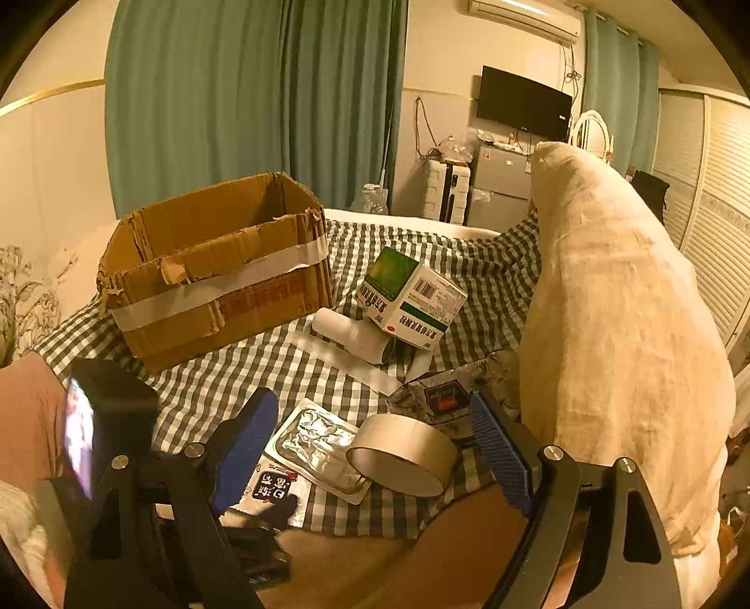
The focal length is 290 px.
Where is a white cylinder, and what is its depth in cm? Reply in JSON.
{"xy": [363, 339], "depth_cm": 31.4}
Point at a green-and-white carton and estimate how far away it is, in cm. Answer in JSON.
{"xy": [412, 303], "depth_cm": 28.3}
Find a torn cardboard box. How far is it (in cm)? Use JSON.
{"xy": [199, 271], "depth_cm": 24.2}
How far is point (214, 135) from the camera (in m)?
1.019
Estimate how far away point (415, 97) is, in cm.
165.5
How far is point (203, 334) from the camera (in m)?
0.286
